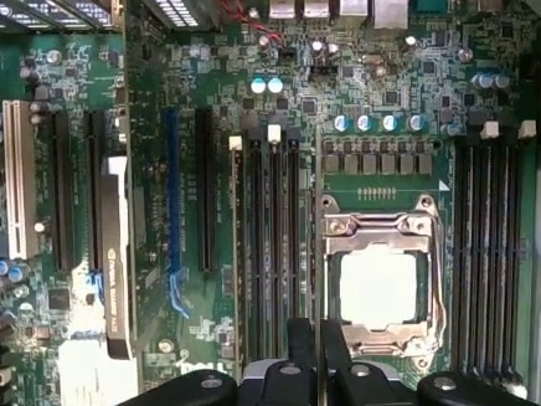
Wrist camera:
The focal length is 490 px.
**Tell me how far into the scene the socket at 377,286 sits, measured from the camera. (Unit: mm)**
274

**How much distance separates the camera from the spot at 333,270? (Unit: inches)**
10.8

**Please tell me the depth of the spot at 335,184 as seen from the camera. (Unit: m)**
0.274

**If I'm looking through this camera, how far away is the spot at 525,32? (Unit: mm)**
266

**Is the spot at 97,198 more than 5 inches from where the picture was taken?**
yes

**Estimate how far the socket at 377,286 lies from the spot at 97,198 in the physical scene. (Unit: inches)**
6.4

